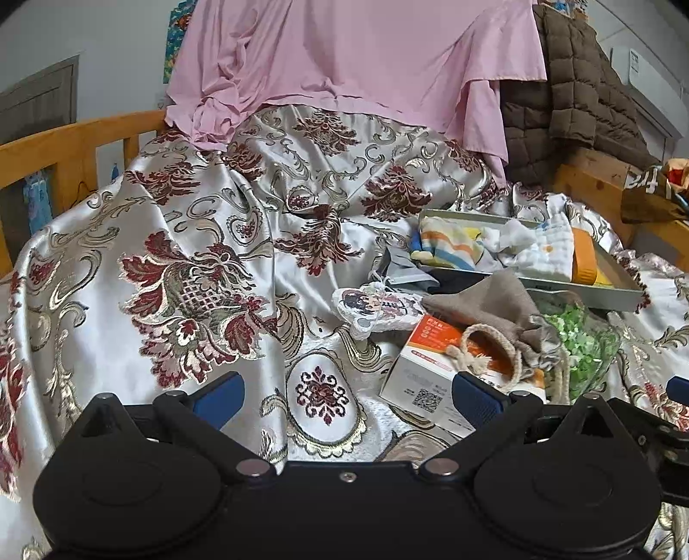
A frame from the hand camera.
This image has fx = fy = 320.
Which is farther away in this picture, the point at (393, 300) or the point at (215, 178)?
The point at (215, 178) is more distant.
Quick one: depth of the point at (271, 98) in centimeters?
The depth is 78.5 cm.
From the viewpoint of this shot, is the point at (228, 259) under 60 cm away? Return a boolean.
true
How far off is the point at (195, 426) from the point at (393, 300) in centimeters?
Close to 26.1 cm.
